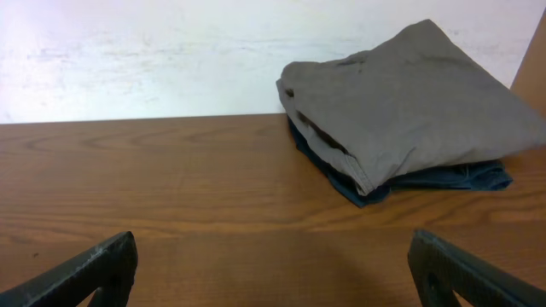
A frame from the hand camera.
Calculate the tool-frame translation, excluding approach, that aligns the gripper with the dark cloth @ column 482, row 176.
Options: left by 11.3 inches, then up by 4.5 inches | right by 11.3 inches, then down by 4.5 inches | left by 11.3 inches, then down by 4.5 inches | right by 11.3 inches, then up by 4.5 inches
right by 11.3 inches, then down by 4.5 inches

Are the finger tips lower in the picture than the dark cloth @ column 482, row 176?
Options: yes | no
yes

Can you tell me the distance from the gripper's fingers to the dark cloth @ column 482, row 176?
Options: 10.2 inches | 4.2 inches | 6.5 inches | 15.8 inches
15.8 inches

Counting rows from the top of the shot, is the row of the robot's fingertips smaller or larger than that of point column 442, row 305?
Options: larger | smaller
smaller

